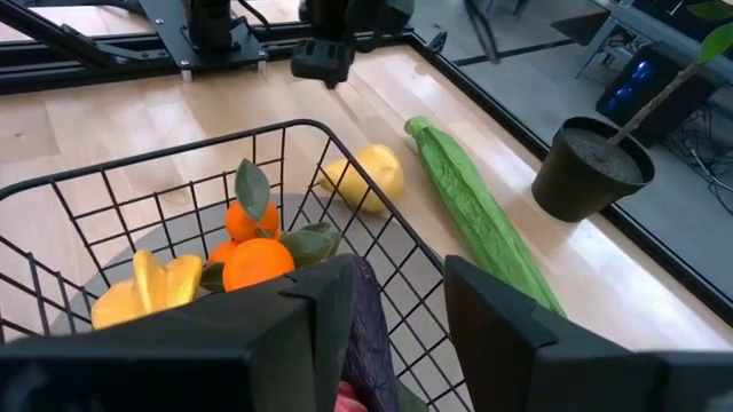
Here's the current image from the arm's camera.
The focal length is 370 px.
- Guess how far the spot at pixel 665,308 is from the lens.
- 44.7 centimetres
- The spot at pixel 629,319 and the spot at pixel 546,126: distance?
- 253.4 centimetres
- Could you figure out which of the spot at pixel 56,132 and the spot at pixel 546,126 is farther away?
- the spot at pixel 546,126
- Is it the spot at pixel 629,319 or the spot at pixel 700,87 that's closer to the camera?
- the spot at pixel 629,319
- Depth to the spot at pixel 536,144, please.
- 58.9 centimetres
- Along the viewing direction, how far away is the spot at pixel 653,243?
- 49.8 centimetres
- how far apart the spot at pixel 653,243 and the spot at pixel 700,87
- 262.0 centimetres
